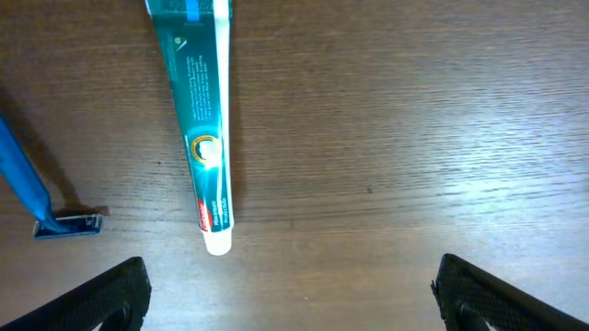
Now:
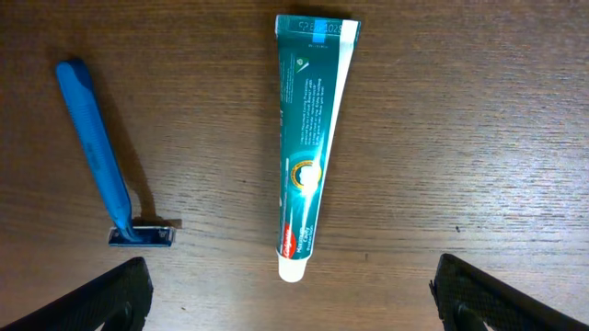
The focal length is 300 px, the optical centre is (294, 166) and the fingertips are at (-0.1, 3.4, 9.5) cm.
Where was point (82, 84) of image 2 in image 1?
out of view
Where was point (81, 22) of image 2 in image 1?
out of view
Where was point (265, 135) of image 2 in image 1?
[169, 116]
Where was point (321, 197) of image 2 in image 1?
[230, 170]
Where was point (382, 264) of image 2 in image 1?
[308, 231]
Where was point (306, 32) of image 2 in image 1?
[178, 11]
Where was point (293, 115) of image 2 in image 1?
[181, 92]
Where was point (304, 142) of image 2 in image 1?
[197, 118]
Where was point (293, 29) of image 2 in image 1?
[165, 9]
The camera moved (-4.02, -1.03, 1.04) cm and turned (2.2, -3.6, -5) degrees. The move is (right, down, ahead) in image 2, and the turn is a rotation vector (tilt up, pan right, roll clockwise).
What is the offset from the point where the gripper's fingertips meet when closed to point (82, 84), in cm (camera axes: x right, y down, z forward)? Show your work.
In image 1: out of view, so can't triangulate
Depth ≈ 13.7 cm
Right of the camera = (x - centre x) * depth / focal length = (82 - 294) * 13.7 / 300 = -9.7 cm
Down from the camera = (y - centre y) * depth / focal length = (84 - 166) * 13.7 / 300 = -3.7 cm
From the fingertips = (right, down, depth) - fingertips = (-9.7, -3.7, 13.7) - (-0.1, 3.4, 9.5) = (-9.6, -7.1, 4.2) cm
Would the fingertips close on that exact spot? no
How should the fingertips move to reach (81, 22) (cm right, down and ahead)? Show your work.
In image 1: out of view, so can't triangulate
Depth ≈ 13.2 cm
Right of the camera = (x - centre x) * depth / focal length = (81 - 294) * 13.2 / 300 = -9.4 cm
Down from the camera = (y - centre y) * depth / focal length = (22 - 166) * 13.2 / 300 = -6.3 cm
From the fingertips = (right, down, depth) - fingertips = (-9.4, -6.3, 13.2) - (-0.1, 3.4, 9.5) = (-9.3, -9.7, 3.7) cm
Would the fingertips close on that exact spot? no
